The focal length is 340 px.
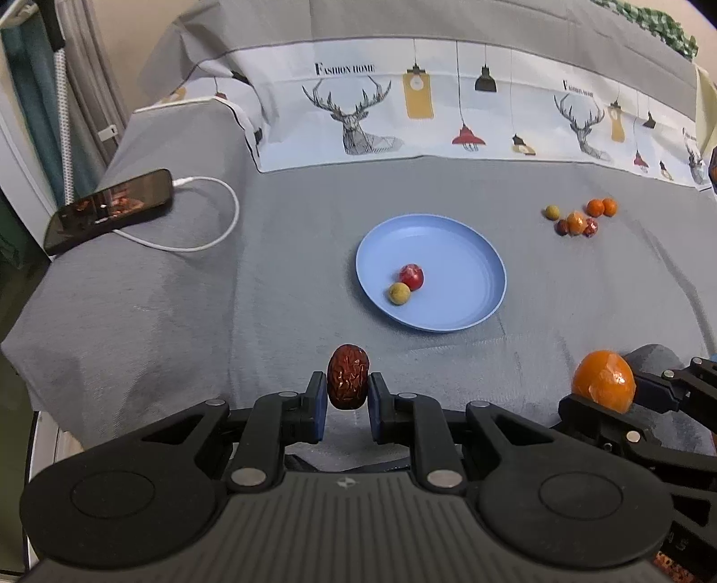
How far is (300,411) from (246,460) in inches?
1.42

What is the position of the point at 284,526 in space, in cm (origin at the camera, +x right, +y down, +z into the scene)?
(-1.1, 3.9, 4.7)

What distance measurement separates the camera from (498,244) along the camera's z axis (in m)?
0.469

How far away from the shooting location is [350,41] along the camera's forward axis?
0.545 metres

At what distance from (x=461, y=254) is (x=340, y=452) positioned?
0.994ft

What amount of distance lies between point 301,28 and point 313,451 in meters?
0.744

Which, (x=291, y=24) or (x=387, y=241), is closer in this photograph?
(x=387, y=241)

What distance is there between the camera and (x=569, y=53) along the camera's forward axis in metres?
0.522

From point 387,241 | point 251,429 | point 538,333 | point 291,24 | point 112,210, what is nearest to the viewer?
point 251,429

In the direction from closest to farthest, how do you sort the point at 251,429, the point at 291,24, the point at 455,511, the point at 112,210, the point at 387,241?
the point at 455,511, the point at 251,429, the point at 112,210, the point at 387,241, the point at 291,24

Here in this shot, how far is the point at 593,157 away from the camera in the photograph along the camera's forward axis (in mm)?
629

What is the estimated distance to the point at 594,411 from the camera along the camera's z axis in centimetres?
11.6

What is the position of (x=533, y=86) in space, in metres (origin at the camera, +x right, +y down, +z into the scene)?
(0.444, -0.511, 0.588)

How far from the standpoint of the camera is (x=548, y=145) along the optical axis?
0.635m

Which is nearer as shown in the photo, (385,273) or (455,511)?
(455,511)

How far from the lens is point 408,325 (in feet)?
1.223

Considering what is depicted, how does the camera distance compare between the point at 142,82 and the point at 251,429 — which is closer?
the point at 251,429

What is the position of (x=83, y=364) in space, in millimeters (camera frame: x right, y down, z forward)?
(-207, 50, 194)

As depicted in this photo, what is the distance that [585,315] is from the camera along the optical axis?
0.386 metres

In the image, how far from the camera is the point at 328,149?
2.041 ft

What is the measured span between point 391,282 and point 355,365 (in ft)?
0.932

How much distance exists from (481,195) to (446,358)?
328 mm

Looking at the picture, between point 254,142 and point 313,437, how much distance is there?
595mm
